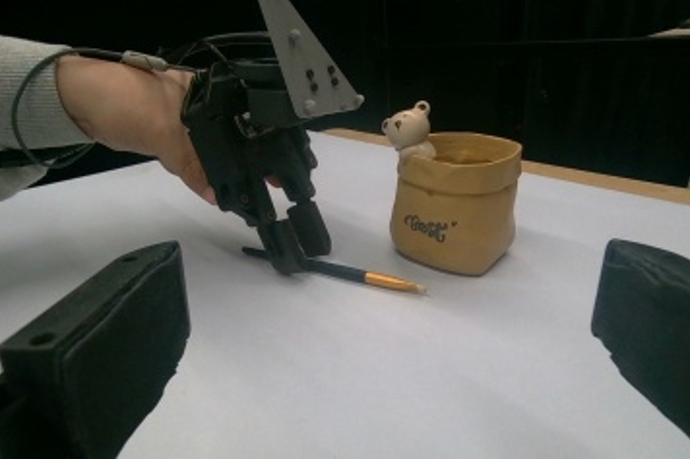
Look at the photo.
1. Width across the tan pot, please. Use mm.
roughly 74 mm
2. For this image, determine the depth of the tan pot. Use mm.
roughly 253 mm
